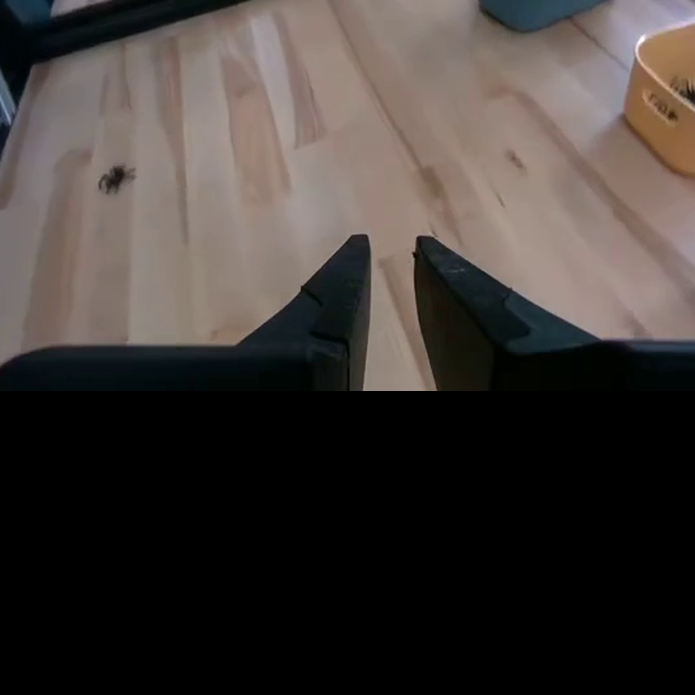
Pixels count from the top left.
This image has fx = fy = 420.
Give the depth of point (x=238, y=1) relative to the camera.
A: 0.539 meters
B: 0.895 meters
A
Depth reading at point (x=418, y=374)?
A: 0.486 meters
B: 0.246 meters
B
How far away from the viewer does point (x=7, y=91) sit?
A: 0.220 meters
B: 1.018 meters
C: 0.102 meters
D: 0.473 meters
D
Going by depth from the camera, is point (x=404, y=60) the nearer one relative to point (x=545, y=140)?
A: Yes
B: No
B
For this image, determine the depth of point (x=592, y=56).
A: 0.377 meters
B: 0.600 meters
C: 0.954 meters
A
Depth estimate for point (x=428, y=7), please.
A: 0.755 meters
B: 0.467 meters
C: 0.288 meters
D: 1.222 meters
B
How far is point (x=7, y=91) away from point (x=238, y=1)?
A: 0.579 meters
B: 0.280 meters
B
